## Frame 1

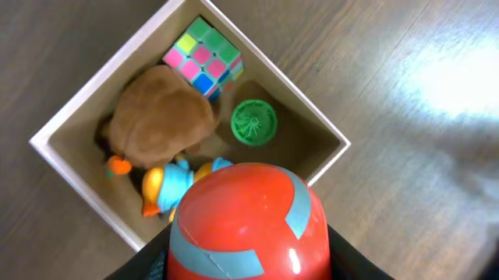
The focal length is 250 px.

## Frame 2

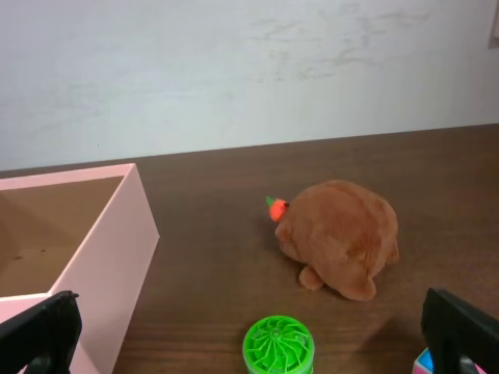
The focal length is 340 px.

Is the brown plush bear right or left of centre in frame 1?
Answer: left
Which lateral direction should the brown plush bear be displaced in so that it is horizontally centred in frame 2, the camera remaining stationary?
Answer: left
